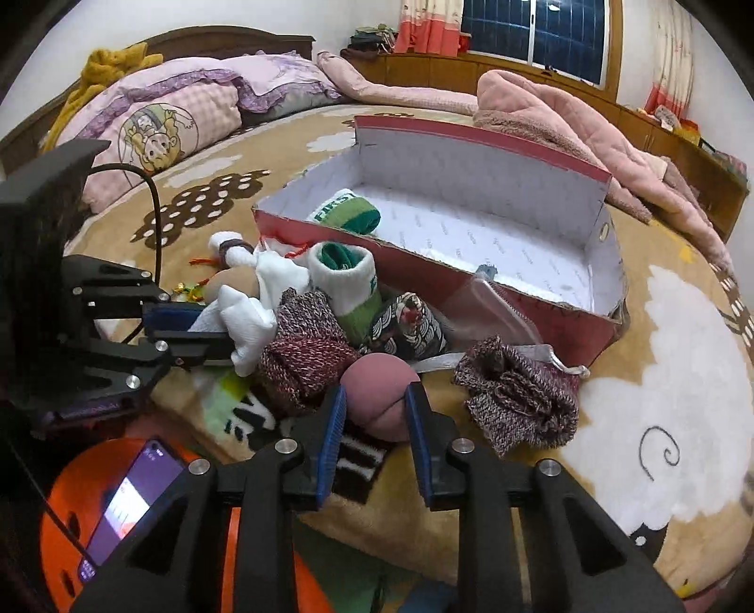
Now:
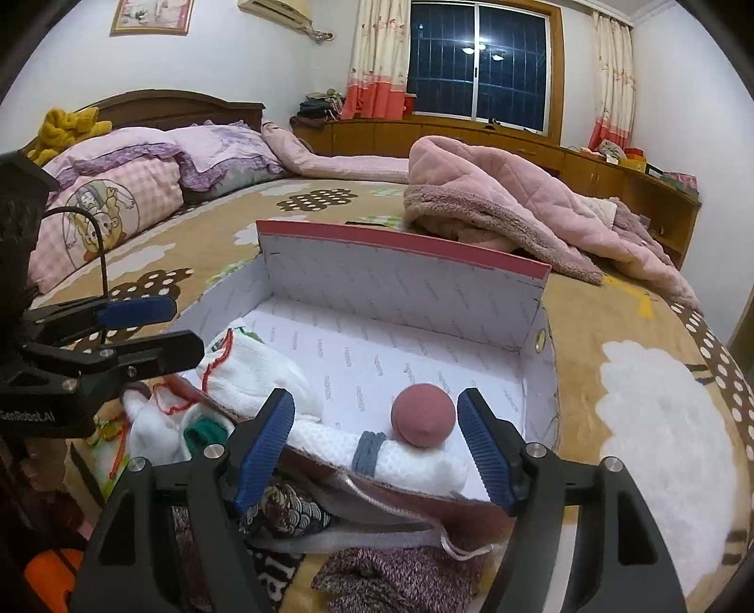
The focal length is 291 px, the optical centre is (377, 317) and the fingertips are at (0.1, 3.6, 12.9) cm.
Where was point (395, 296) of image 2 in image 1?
[481, 186]
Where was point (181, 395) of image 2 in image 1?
[291, 244]
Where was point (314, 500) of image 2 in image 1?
[436, 319]
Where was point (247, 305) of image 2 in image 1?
[342, 188]
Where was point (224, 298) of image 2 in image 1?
[325, 177]
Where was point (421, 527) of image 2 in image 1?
[532, 342]
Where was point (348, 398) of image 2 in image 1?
[450, 254]
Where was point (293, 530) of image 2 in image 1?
[419, 343]
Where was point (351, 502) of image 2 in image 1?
[469, 324]
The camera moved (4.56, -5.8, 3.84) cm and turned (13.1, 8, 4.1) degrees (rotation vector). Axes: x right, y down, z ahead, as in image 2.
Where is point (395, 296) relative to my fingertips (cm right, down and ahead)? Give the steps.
Same point in image 1: (481, 186)
Lens distortion: too large to triangulate
Estimated depth ≈ 26.3 cm
Right of the camera = (x - centre x) * depth / focal length = (395 - 377) * 26.3 / 291 = 1.6 cm
Down from the camera = (y - centre y) * depth / focal length = (296 - 317) * 26.3 / 291 = -1.9 cm
Offset = (right, down, depth) - fingertips = (1.6, -1.9, 26.3) - (0.1, 3.6, 12.9) = (1.5, -5.5, 13.4) cm
Between the fingers? no
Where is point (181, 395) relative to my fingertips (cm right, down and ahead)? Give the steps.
Same point in image 1: (291, 244)
Lens distortion: too large to triangulate
Estimated depth ≈ 16.8 cm
Right of the camera ≈ -14.1 cm
Down from the camera ≈ 5.6 cm
Offset = (right, down, depth) - fingertips = (-14.1, 5.6, 16.8) - (0.1, 3.6, 12.9) = (-14.2, 2.0, 3.9) cm
Between the fingers? no
